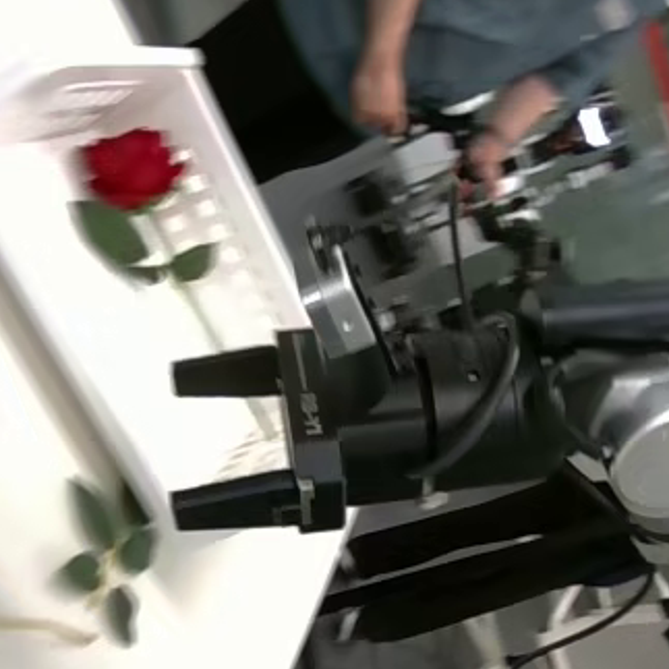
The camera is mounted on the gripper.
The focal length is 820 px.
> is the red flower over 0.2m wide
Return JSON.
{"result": false}
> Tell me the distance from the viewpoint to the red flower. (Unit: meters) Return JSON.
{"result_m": 0.692}
